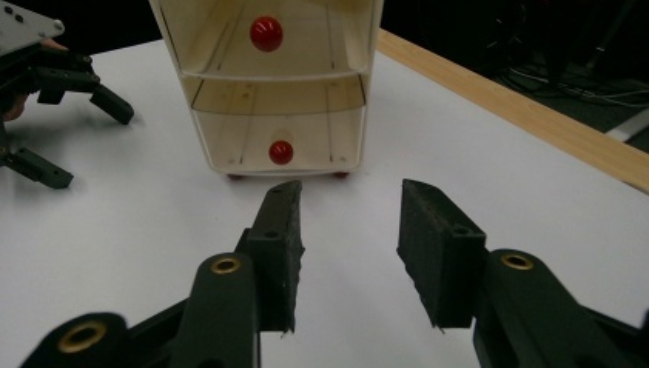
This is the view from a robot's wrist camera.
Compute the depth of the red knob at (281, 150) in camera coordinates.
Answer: About 0.254 m.
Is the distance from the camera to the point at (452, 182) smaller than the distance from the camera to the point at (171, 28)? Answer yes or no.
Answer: No.
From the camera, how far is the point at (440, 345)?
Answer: About 0.200 m.
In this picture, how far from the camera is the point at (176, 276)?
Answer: About 0.230 m.
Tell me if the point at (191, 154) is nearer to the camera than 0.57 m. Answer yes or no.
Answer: Yes.
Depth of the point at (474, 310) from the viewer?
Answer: About 0.074 m.
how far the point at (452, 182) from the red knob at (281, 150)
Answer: About 0.152 m.
